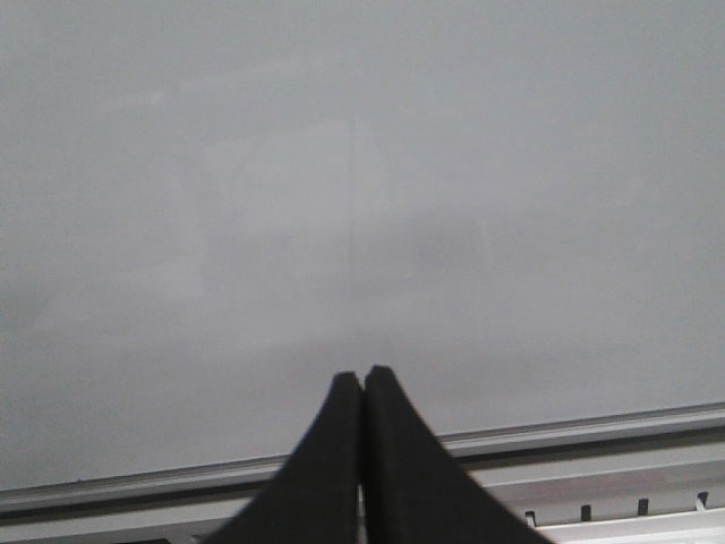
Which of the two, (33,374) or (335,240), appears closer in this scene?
(335,240)

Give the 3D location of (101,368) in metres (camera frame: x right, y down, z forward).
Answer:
(-0.150, 0.062, 0.317)

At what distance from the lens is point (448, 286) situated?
281 millimetres

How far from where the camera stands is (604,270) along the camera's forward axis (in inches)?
10.77

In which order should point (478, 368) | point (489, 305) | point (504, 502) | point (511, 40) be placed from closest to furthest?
1. point (511, 40)
2. point (489, 305)
3. point (478, 368)
4. point (504, 502)

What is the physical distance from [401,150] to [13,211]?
7.20 inches

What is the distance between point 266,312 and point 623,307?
0.605 feet

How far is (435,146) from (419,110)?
0.017 m

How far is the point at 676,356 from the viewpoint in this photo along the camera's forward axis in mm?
305

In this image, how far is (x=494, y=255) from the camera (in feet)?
0.886

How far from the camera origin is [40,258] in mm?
276

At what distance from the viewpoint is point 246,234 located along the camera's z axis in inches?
10.48

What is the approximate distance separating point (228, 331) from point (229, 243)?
57 millimetres

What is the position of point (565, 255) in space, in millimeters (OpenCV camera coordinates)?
(96, -2, 269)

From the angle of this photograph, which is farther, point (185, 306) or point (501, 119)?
point (185, 306)

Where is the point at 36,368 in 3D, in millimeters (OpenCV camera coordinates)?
(-187, 62, 318)

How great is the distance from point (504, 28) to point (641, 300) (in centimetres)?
15.6

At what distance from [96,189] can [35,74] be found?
0.053 m

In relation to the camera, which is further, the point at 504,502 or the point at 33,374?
the point at 504,502

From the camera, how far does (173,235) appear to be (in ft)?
0.877

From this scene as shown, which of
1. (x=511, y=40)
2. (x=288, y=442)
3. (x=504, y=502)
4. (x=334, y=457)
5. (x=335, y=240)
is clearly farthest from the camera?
(x=504, y=502)

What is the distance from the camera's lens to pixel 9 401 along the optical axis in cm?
33.4

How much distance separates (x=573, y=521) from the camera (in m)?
0.411
